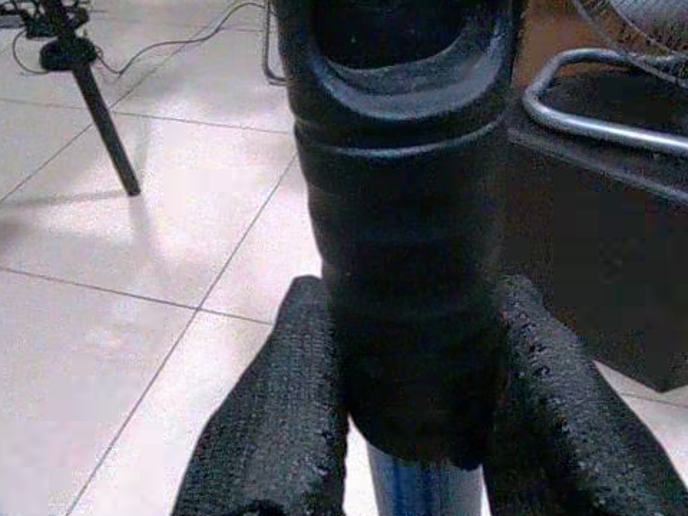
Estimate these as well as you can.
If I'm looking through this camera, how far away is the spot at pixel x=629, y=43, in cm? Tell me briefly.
About 67 cm from the camera.
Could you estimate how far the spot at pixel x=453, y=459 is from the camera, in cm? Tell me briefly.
9 cm.
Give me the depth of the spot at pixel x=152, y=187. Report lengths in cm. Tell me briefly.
Roughly 114 cm.
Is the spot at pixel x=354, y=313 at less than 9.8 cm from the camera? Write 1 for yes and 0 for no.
1
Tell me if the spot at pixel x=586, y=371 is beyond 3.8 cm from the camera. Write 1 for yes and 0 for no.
1
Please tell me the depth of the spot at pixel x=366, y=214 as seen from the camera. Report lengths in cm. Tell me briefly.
I'd estimate 6 cm.
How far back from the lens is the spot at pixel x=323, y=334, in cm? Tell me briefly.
Depth: 7 cm.
